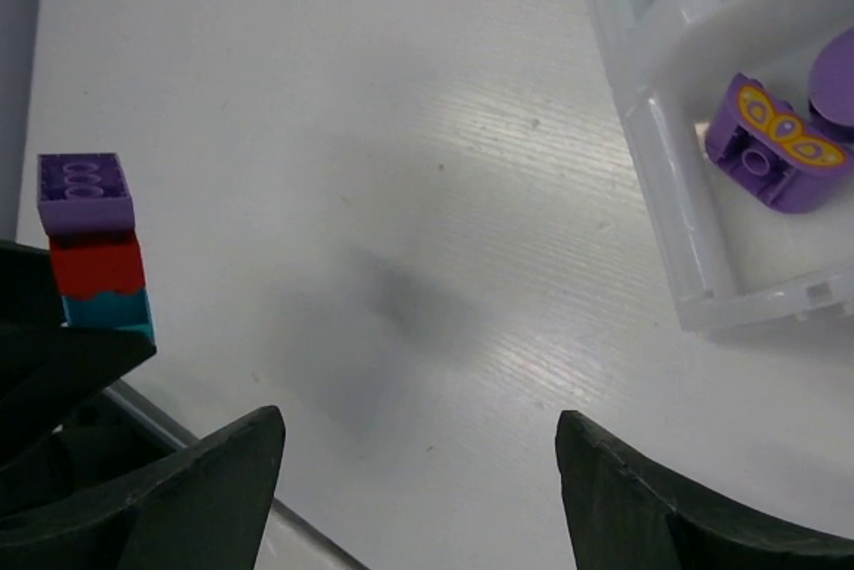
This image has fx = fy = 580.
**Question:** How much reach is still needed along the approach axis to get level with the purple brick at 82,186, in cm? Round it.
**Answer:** 11 cm from the fingertips.

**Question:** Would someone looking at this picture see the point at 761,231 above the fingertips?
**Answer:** Yes.

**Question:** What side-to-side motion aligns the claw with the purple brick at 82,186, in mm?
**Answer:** Around 135 mm to the left.

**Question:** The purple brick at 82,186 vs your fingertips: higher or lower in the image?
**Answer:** The purple brick at 82,186 is higher in the image.

